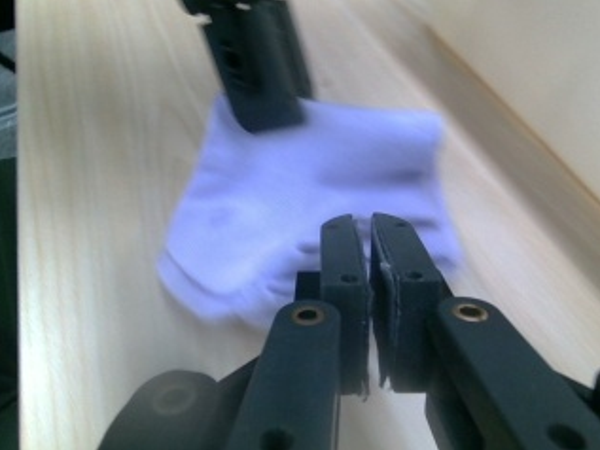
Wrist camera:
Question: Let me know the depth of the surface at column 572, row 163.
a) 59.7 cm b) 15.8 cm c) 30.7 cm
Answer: b

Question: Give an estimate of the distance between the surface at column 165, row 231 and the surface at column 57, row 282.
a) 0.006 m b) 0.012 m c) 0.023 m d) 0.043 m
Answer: d

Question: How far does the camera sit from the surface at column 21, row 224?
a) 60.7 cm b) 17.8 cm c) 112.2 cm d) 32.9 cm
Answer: b

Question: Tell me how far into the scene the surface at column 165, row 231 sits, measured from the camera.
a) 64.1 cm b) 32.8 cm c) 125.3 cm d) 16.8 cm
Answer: d

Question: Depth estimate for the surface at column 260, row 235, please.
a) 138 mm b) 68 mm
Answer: a

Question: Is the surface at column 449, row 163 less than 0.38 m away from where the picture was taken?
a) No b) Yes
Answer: b

